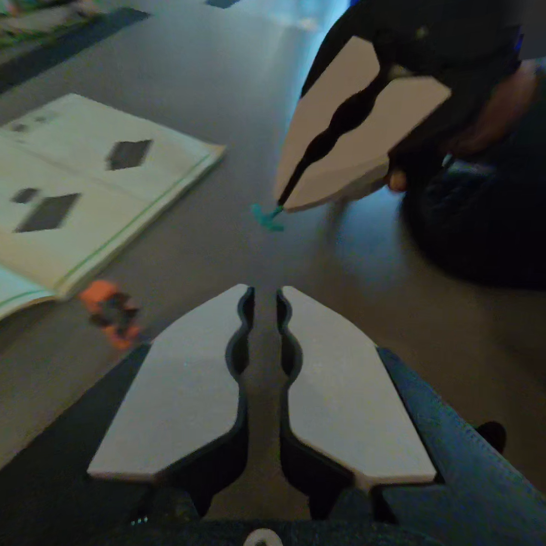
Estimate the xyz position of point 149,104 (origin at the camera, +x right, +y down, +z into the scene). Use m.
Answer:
(-0.129, -0.171, 0.380)

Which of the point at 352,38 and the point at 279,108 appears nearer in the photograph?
the point at 352,38

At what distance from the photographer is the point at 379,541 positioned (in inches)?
1.81

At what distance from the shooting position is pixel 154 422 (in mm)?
69

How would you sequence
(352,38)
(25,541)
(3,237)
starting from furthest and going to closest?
(3,237) > (352,38) > (25,541)

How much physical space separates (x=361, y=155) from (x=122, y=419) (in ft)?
0.520

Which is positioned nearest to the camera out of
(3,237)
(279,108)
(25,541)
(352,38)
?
(25,541)

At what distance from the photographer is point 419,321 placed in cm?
23.7

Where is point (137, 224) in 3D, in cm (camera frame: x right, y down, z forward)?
(-10.1, -3.4, 26.1)

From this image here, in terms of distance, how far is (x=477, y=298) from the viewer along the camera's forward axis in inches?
10.12

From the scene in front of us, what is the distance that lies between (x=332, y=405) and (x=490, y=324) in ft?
0.718

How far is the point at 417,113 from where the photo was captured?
0.177 metres

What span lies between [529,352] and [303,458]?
23.6 cm

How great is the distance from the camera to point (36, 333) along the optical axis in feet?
0.647

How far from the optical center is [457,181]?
1.047ft

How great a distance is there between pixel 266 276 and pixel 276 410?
0.097 metres

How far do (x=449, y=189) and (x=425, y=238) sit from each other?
0.064 metres

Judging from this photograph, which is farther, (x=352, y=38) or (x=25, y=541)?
(x=352, y=38)

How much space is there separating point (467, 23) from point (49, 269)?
0.264 metres

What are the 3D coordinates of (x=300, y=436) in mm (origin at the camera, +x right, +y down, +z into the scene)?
(6, 34, 67)

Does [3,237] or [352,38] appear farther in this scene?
[3,237]

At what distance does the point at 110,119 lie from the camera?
0.348 m

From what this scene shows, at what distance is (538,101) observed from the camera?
231 millimetres
